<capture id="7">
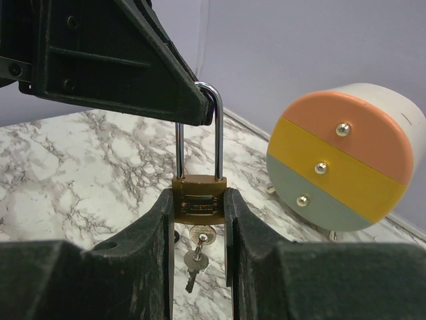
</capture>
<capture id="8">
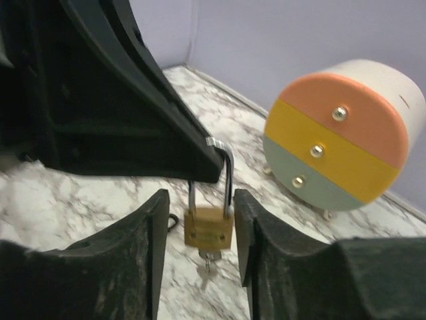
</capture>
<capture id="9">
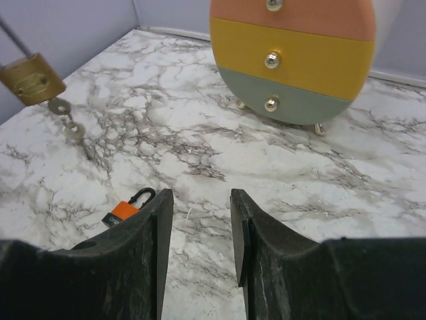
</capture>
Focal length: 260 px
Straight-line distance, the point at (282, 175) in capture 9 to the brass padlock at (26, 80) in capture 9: 33.3 cm.
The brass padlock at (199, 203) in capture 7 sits 14.2 cm from the camera.
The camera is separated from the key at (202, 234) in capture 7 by 14.9 cm.
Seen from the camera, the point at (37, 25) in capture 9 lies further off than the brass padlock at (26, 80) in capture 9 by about 45.8 cm.
